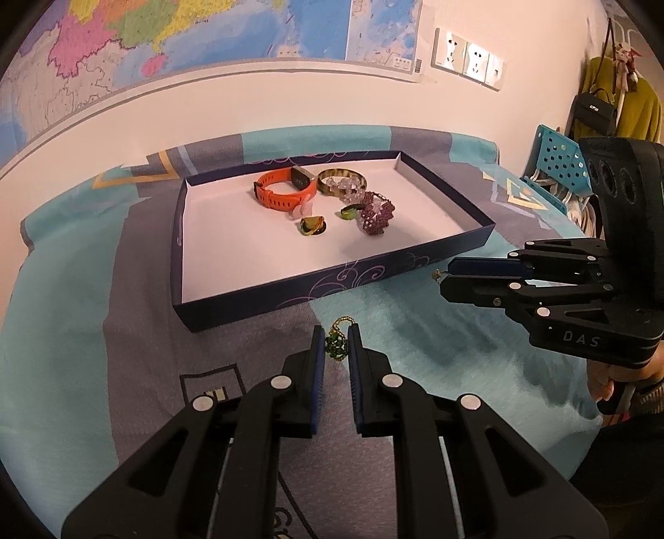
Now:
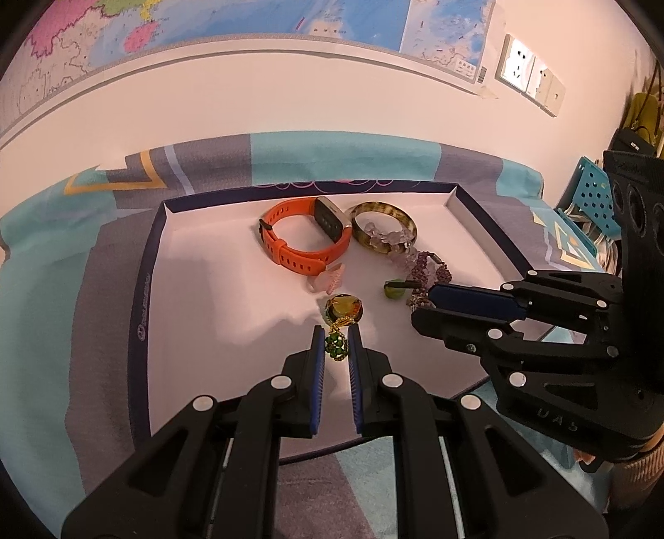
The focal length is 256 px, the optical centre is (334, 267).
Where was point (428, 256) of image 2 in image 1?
[374, 195]
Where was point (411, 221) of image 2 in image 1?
[362, 177]
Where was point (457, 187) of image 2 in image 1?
[401, 153]
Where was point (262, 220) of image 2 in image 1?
[256, 182]
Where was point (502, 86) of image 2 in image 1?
[438, 71]
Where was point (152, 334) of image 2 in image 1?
[184, 247]
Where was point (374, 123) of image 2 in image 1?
[333, 117]
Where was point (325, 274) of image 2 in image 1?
[299, 207]
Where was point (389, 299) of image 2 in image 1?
[344, 220]
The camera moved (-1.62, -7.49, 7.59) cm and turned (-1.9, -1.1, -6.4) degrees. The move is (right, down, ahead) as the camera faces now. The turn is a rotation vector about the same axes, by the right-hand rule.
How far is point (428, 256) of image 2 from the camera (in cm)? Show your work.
Match in image 1: (374, 195)
Lens distortion: small
Without the rotation = (374, 195) rotated by (1.9, 1.1, 6.4) degrees = (388, 191)
Parallax in y = 191 − 256 = -65 px
Pixels from centre = 191 − 267 = -76 px
Depth = (focal length × move down − pixels from centre × move ahead) ÷ parallax = (256 × (-7.49) − (-76) × 7.59) ÷ (-65) = (-1917.44 − (-576.84)) ÷ (-65) = -1340.6 ÷ (-65) = 20.6 cm
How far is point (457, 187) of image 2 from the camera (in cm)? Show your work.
Match in image 1: (401, 153)
Lens distortion: too large to triangulate
Depth ≈ 25.6 cm
